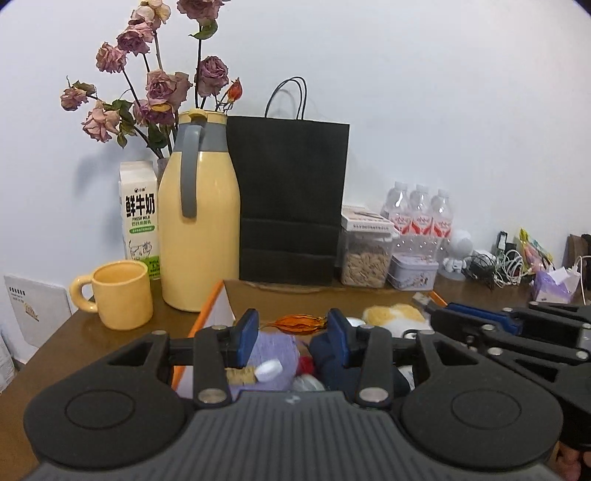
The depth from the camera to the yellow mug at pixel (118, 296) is 13 inches.
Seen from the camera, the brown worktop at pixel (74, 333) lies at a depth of 12 inches.
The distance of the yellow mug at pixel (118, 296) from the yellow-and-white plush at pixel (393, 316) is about 14 inches.
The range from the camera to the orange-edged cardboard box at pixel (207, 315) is 12 inches.
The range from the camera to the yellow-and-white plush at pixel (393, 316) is 12 inches.
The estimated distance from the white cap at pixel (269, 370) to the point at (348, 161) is 20 inches.
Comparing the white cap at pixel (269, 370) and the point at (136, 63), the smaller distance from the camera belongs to the white cap at pixel (269, 370).
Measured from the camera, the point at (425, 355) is 3 inches away.
